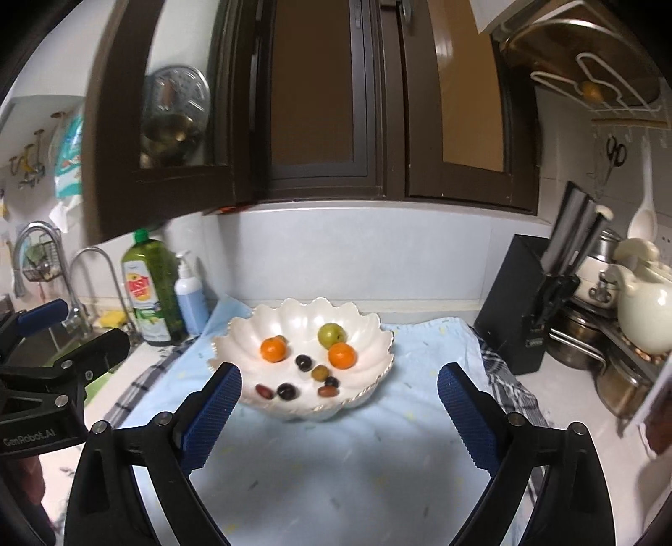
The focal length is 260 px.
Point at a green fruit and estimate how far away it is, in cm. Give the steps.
Location: (331, 335)
Edge pixels: (318, 340), (343, 329)
Apparent size = √((343 - 318)² + (340 - 329)²) = 27 px
Physical size ≈ 4.9 cm
Distance from the camera = focal length · physical size / apparent size = 260 · 4.9 / 27 = 47.2 cm
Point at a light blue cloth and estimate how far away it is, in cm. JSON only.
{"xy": [336, 462], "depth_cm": 25.9}
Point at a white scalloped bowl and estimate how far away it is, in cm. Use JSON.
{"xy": [370, 332], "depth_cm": 44.3}
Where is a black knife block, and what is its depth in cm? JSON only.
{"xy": [525, 303], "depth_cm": 32.9}
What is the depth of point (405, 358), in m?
0.434
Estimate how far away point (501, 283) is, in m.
0.404
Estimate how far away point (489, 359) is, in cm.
41.0
